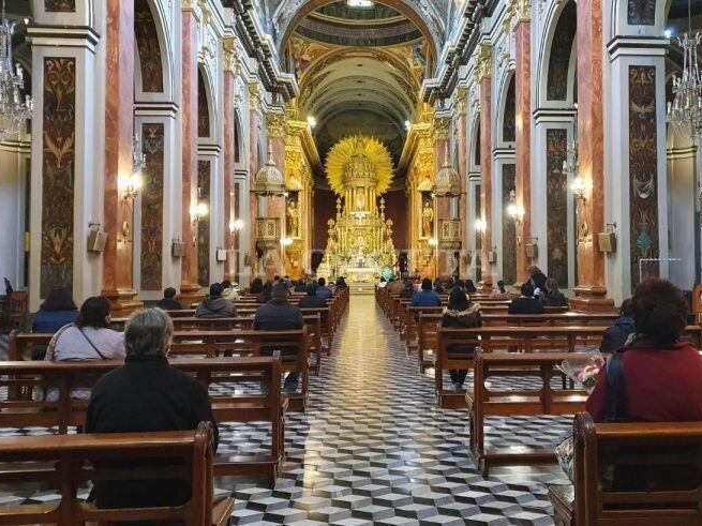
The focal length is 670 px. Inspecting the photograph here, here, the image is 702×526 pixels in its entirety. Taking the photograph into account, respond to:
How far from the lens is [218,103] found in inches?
632

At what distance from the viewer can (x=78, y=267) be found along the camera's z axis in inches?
333

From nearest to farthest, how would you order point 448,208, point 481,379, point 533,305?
1. point 481,379
2. point 533,305
3. point 448,208

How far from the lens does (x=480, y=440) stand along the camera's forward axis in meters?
4.54

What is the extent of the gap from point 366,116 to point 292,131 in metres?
15.4

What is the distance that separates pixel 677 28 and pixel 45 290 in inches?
526

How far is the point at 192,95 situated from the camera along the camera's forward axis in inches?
514

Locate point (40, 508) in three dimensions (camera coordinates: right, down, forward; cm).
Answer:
(-111, 88, 242)

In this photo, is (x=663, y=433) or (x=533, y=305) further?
(x=533, y=305)

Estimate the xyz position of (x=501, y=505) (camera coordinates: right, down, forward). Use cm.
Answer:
(86, 139, 385)

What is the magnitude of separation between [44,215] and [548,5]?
9.35 m

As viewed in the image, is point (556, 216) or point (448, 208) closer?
point (556, 216)

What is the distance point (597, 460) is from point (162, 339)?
1688 mm

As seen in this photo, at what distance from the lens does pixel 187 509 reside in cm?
239

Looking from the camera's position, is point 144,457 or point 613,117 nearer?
point 144,457

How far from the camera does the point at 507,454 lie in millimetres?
4530

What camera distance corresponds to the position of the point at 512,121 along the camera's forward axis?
16.3 metres

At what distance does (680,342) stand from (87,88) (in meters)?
7.98

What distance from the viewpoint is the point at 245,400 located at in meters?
4.56

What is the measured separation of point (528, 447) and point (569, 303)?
5629mm

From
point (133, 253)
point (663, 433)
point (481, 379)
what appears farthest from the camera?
point (133, 253)

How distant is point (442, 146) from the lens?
87.5ft

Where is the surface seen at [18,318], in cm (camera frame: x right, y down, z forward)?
(-624, 105, 1277)
